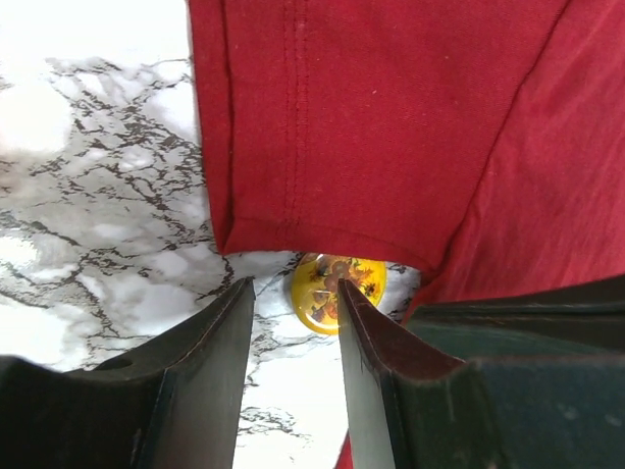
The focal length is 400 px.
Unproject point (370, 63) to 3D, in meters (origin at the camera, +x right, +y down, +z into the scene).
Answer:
(0.020, -0.059, 0.139)

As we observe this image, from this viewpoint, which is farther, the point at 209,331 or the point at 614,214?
the point at 614,214

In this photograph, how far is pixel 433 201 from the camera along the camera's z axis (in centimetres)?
17.0

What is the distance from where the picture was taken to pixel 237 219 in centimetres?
13.4

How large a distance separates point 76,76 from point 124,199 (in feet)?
0.118

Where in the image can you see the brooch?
(331, 289)

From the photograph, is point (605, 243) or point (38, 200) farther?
point (605, 243)

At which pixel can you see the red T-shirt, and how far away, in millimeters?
(391, 120), 149 millimeters

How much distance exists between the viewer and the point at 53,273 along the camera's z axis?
122 millimetres

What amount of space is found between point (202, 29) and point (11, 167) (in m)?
0.066

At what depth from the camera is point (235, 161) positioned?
0.426 ft

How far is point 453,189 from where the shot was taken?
0.172 meters

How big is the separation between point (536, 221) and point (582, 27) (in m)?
0.091

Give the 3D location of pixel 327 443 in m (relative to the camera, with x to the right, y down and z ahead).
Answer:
(0.008, 0.108, 0.205)

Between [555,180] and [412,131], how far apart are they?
9.8cm

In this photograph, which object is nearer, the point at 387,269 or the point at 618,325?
the point at 618,325

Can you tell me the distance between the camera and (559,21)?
0.162 m

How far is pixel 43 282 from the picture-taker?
122 mm

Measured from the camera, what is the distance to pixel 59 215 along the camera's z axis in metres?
0.117
